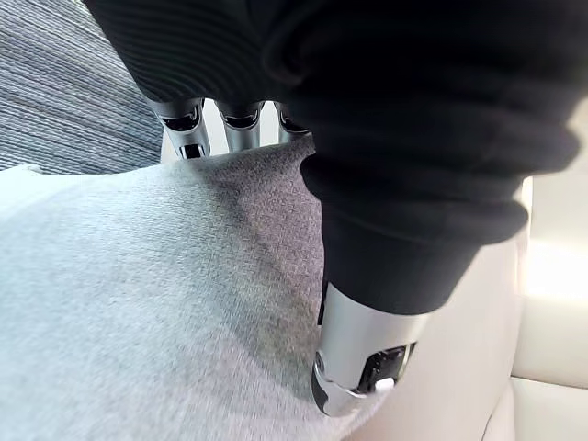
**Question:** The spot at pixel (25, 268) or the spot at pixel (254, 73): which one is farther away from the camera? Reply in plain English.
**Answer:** My answer is the spot at pixel (25, 268).

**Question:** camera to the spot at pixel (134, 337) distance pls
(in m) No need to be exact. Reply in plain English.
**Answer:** About 0.11 meters.

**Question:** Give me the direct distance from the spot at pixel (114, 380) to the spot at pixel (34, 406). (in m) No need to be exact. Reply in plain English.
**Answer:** They're about 0.03 meters apart.

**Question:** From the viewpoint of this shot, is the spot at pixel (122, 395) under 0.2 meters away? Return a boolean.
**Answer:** True

